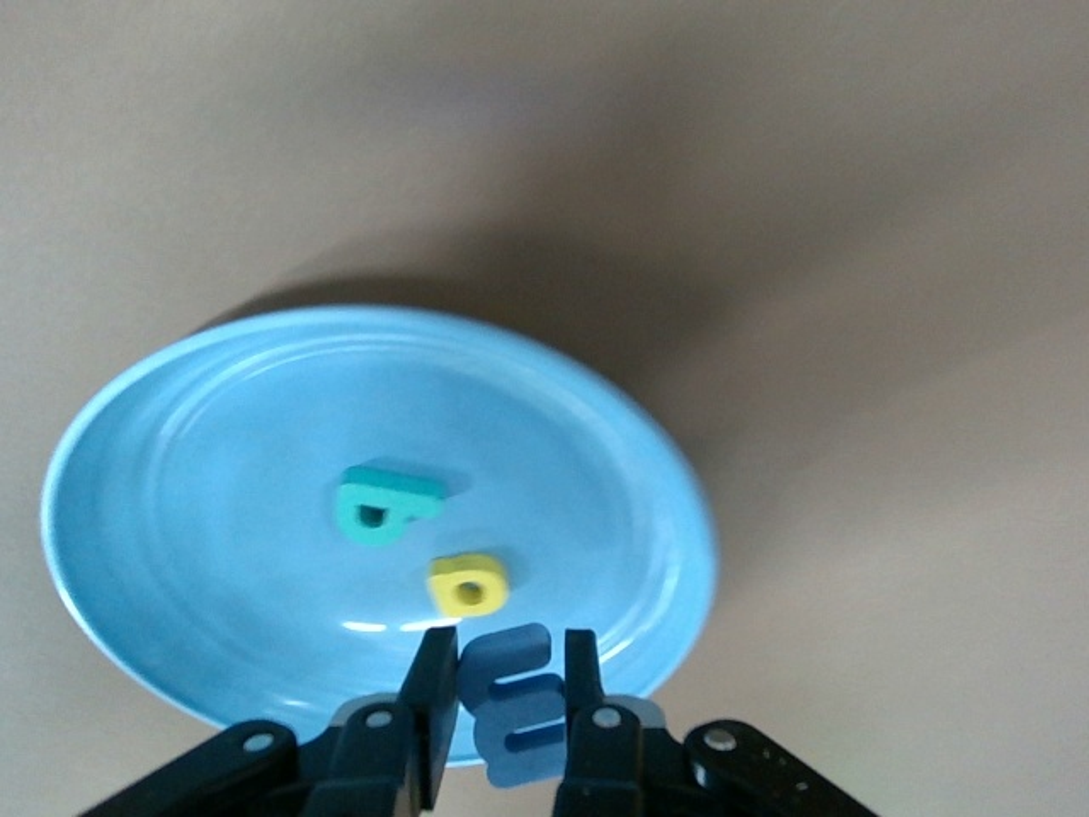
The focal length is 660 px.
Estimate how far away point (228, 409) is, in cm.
18.1
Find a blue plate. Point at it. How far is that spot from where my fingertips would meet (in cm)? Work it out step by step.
Where the fingertips would meet: at (508, 665), depth ≈ 16.4 cm
Blue plate: at (206, 565), depth ≈ 21.4 cm
Forward = object depth - fingertip depth = 21.4 - 16.4 = 5.0 cm
Right of the fingertips ≈ -10.2 cm
Down from the fingertips ≈ -1.3 cm
Total distance = sqrt(forward^2 + right^2 + down^2) = sqrt(5.0^2 + (-10.2)^2 + (-1.3)^2) = 11.4 cm
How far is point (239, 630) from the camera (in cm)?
22.8
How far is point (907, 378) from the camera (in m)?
0.196
